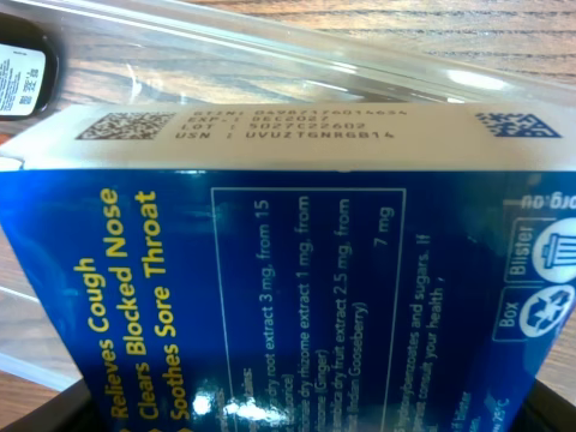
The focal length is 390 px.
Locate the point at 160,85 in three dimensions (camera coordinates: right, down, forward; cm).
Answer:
(-6.8, -6.9, 21.0)

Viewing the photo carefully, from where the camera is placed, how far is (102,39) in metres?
0.21

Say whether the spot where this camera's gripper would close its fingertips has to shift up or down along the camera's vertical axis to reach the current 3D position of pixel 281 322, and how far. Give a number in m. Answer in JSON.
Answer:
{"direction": "up", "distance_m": 0.020}

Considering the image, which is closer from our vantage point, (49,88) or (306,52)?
(306,52)

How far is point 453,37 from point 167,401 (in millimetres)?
179

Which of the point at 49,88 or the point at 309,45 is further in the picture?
the point at 49,88

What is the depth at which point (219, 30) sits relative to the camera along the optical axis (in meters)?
0.20

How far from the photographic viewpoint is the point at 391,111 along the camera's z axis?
61 millimetres

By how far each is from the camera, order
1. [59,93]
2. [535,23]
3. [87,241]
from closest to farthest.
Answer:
1. [87,241]
2. [535,23]
3. [59,93]

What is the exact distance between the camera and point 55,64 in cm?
21.6

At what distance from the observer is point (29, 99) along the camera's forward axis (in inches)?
8.24

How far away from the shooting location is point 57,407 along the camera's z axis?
0.06 metres

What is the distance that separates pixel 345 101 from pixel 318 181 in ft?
0.51

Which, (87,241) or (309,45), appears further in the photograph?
(309,45)

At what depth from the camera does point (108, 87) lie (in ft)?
0.71

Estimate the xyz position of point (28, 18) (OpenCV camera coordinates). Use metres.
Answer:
(-0.143, -0.109, 0.219)

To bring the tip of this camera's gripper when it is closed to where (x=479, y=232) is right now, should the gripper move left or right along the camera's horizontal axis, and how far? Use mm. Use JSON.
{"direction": "right", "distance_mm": 19}

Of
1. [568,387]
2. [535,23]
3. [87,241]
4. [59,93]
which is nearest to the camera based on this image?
[87,241]

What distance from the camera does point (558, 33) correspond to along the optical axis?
0.16 metres

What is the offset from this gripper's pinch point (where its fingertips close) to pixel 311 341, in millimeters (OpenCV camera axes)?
(-1, -17, -39)

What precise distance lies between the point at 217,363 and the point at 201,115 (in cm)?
3.7

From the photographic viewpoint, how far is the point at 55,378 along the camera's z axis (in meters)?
0.29

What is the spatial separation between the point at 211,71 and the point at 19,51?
91 mm

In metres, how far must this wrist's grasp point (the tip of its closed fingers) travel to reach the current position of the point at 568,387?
0.19

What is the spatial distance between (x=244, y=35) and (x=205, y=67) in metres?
0.03

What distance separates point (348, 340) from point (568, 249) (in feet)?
0.10

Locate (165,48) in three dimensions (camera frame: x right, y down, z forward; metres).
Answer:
(-0.064, -0.087, 0.204)
